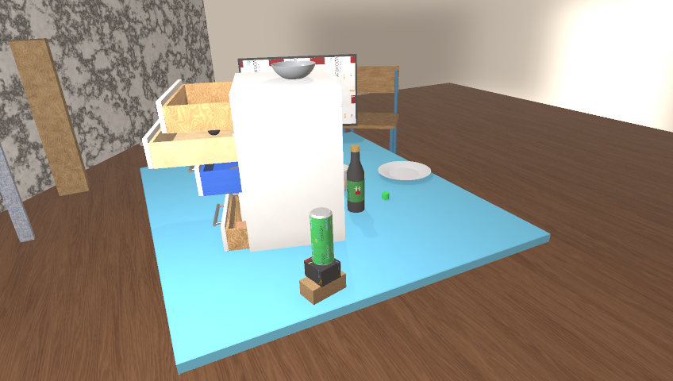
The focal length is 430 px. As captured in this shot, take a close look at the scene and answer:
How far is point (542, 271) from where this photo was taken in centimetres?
228.6

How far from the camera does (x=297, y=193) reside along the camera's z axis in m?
1.205

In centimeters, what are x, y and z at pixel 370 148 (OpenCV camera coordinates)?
(16.6, -20.9, 209.1)

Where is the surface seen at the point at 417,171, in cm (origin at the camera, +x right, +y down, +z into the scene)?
(33.8, -8.2, 178.5)

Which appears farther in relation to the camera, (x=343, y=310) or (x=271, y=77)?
(x=271, y=77)

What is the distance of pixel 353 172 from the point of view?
140.7cm

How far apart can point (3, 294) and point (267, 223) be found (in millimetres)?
1914

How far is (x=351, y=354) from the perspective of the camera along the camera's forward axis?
5.881 feet

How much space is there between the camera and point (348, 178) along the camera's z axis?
1.424 m

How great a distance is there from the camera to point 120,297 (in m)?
2.195

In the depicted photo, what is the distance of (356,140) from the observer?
2215 millimetres

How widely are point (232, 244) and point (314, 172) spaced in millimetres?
324

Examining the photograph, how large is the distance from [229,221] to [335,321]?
3.015ft

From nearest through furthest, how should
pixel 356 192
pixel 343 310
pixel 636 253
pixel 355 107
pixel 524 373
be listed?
pixel 343 310
pixel 356 192
pixel 524 373
pixel 355 107
pixel 636 253

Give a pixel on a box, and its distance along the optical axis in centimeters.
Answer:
(322, 271), 100.3 centimeters

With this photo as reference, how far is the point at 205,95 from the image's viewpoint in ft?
4.503

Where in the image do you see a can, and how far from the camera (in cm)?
(321,236), 98.3 cm

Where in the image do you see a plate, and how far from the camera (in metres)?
[404,170], 1.797 metres

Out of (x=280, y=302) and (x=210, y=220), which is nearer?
(x=280, y=302)

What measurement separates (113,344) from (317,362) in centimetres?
91.9

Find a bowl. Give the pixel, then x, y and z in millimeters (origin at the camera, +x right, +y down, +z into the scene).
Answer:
(294, 71), at (-119, -336, 1196)
